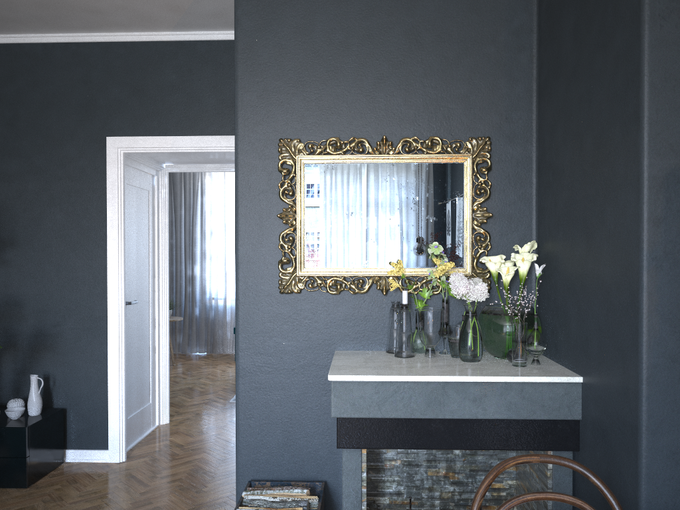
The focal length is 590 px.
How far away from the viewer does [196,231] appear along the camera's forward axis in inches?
345

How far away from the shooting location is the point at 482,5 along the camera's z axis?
2.90 metres

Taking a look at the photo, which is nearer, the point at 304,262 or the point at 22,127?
the point at 304,262

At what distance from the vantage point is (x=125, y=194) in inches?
171

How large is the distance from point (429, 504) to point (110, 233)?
2747 mm

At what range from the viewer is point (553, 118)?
265 centimetres

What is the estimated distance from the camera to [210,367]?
7.65 m

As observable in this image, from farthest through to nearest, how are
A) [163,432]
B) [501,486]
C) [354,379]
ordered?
[163,432] → [501,486] → [354,379]

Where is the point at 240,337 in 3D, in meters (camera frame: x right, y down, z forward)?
(-0.50, 0.37, 2.97)

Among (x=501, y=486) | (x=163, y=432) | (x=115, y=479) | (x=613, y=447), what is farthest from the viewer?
(x=163, y=432)

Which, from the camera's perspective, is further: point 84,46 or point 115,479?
point 84,46

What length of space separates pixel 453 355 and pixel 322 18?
5.80 feet

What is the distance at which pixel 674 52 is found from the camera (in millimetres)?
1794

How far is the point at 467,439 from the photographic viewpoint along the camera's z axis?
7.70ft

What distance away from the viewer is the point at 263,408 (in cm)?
297

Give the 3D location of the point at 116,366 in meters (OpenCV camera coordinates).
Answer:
(-1.56, 0.71, 4.11)

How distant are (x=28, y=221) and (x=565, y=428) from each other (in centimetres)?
372

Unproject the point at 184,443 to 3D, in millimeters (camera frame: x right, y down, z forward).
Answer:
(-1204, 1382, 4551)

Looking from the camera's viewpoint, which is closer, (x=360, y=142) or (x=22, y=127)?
(x=360, y=142)

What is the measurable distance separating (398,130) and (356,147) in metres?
0.22

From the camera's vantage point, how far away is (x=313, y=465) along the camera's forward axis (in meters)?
2.96

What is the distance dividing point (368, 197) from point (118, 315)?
218 cm

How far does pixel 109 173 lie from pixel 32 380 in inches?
58.3
